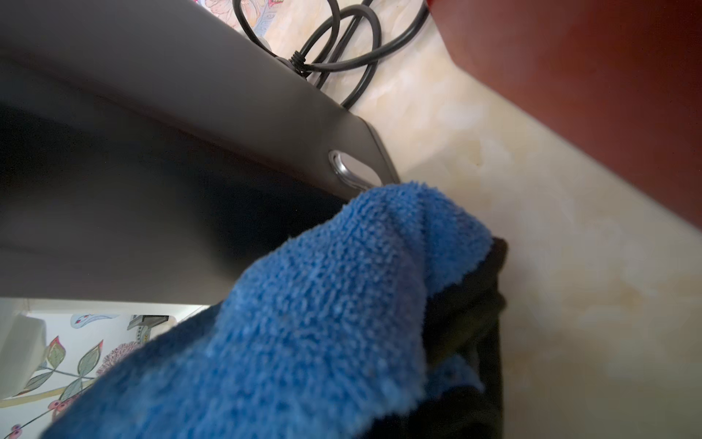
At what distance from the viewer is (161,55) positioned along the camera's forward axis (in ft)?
0.240

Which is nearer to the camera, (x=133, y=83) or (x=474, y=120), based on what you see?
(x=133, y=83)

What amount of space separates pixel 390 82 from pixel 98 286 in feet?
0.616

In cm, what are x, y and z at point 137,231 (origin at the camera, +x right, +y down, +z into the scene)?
(-6.6, 0.6, 7.8)

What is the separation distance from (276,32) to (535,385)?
1.572ft

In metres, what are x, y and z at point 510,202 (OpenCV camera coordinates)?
(0.070, -0.003, 0.102)

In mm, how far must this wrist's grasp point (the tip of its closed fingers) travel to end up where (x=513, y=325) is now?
65

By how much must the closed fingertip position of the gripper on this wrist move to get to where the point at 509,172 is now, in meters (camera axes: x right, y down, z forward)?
(0.071, -0.066, 0.009)

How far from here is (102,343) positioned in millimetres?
518

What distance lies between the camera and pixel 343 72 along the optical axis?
21.6 centimetres

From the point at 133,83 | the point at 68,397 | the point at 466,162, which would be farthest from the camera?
the point at 68,397

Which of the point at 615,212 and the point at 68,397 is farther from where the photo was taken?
the point at 68,397

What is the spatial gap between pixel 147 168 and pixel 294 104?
6.4cm

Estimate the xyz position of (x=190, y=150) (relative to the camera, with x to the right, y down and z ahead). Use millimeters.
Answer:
(-41, -15, 65)

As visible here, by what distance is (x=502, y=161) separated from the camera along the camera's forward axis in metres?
0.108

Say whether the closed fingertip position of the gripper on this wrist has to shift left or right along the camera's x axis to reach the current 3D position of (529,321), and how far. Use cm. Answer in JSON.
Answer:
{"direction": "right", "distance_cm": 6.8}

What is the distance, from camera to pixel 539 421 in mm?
82

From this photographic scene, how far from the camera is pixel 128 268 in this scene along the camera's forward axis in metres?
0.092

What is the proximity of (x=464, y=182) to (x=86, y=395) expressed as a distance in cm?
13.6

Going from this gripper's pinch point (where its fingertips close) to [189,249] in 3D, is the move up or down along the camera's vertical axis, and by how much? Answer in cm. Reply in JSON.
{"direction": "up", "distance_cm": 3.7}

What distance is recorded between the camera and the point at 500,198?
4.14 inches

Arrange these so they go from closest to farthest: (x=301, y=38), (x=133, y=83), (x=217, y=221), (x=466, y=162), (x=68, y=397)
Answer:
(x=133, y=83), (x=217, y=221), (x=466, y=162), (x=301, y=38), (x=68, y=397)

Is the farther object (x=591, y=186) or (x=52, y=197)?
(x=591, y=186)

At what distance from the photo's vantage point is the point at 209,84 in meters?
0.080

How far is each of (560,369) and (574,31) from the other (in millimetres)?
93

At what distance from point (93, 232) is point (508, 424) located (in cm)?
15.0

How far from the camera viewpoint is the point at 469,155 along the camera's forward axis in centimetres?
11.9
